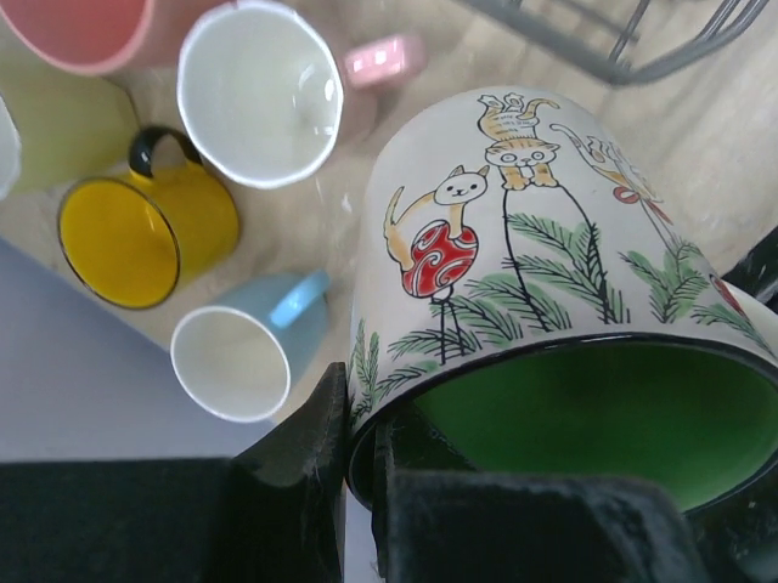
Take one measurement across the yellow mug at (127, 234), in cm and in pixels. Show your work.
Physical size ≈ 11.1 cm
Opposite edges: (76, 272), (208, 175)
Apparent size = √((208 - 76)² + (272 - 175)²) = 164 px
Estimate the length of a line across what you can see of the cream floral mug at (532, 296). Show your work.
Physical size ≈ 8.4 cm
Opposite edges: (355, 293), (736, 300)
Apparent size = √((736 - 355)² + (300 - 293)²) = 381 px
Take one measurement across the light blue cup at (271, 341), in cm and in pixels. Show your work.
Physical size ≈ 11.3 cm
Opposite edges: (184, 388), (326, 313)
Apparent size = √((326 - 184)² + (388 - 313)²) = 161 px
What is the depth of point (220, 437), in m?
0.43
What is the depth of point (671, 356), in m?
0.13
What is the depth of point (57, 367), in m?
0.40
